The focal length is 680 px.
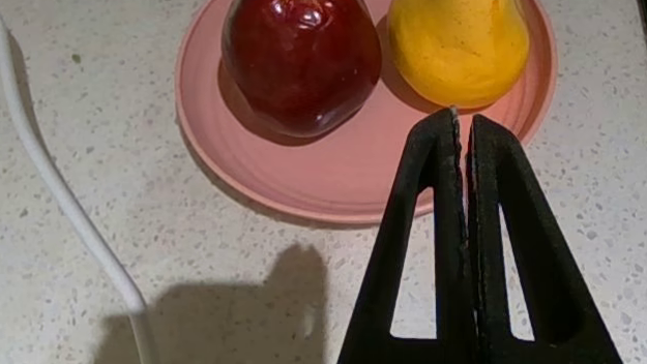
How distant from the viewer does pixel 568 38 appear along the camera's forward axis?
0.37 meters

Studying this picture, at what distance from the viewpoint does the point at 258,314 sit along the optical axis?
304 millimetres

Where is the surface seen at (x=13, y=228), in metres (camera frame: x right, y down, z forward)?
(-0.150, 0.022, 0.343)

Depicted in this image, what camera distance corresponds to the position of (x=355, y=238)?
0.32 meters

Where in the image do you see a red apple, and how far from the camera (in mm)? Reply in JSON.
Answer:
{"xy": [299, 44], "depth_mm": 282}

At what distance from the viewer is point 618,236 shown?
0.30m

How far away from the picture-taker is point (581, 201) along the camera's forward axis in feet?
1.03

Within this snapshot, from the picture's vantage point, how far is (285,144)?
13.35 inches

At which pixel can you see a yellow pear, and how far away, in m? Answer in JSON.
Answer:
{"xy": [461, 28], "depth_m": 0.290}

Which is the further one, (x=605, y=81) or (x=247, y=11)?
(x=605, y=81)

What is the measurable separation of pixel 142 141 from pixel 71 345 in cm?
10.9

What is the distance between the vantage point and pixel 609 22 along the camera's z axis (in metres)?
0.37

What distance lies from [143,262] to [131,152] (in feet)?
0.21

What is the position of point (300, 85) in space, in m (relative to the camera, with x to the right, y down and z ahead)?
(-0.009, -0.042, 0.292)

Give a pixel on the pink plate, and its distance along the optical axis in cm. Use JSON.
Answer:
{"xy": [345, 169], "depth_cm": 32.9}

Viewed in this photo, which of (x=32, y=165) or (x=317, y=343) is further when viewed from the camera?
(x=32, y=165)

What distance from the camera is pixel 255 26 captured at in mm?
284

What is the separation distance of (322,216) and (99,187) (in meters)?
0.12

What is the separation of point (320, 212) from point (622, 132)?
6.31 inches
